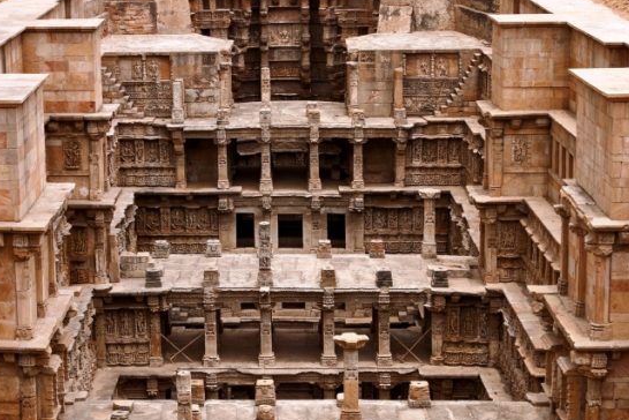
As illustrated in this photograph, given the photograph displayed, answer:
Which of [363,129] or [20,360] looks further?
[363,129]

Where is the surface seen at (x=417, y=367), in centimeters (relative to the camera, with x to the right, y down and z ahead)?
(212, 323, 2925)

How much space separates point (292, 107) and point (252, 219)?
3.73 meters

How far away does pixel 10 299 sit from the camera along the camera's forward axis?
20.9 metres

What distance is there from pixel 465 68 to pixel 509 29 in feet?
21.8

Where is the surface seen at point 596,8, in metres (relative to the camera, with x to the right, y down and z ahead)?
(6.21, -4.43, 31.56)

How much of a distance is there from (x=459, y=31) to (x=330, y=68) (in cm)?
677

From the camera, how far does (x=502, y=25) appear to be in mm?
28626

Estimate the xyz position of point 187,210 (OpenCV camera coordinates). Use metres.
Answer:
(-3.13, 0.01, 34.97)

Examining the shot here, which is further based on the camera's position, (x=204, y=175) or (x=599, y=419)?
(x=204, y=175)

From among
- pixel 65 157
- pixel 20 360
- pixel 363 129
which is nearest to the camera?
pixel 20 360

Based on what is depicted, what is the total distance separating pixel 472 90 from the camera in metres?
34.8

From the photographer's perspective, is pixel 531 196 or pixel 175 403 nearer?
pixel 175 403

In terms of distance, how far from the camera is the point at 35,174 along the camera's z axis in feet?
72.7

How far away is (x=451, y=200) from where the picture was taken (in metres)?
34.6

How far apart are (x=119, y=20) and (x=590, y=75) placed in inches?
875

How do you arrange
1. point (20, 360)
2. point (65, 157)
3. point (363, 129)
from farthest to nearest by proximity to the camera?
point (363, 129) > point (65, 157) > point (20, 360)

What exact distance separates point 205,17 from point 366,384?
18.2 metres

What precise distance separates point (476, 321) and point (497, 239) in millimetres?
1749

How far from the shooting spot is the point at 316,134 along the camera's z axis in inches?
1382

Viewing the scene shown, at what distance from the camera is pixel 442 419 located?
2312 centimetres

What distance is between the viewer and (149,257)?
3093 cm

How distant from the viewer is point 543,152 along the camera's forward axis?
29.1m
